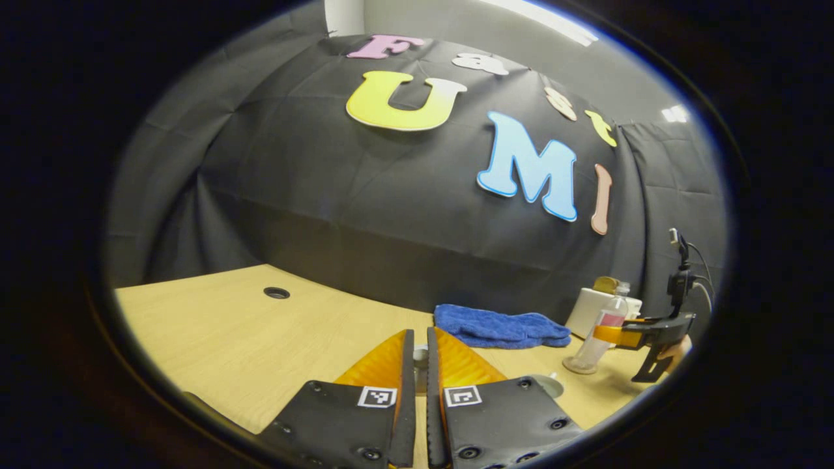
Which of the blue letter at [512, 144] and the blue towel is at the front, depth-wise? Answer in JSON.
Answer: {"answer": "blue towel"}
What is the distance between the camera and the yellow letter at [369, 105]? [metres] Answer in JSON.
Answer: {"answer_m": 0.477}
